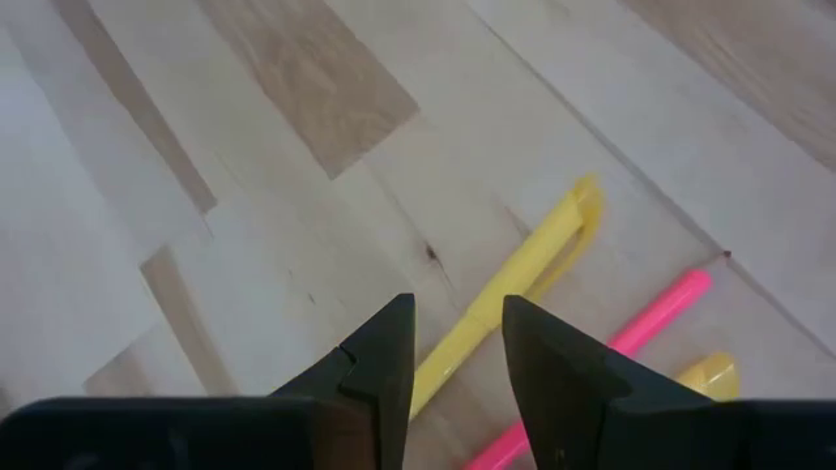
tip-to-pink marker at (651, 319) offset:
right: 7 cm, then down: 2 cm, then forward: 3 cm
